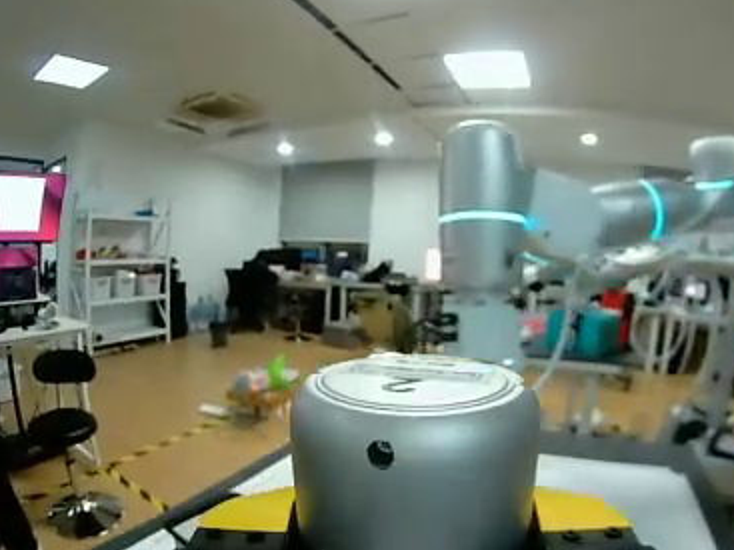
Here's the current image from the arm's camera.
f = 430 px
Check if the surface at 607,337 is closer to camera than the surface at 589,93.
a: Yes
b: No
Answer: a
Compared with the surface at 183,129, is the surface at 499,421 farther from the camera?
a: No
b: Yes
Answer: a
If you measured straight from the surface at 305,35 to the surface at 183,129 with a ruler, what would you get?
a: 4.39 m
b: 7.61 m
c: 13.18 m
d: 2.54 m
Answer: d
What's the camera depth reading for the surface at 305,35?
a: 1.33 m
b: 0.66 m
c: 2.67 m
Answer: c
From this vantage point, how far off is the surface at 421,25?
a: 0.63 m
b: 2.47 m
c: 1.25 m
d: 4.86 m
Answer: b
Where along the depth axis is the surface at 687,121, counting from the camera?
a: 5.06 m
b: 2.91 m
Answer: b
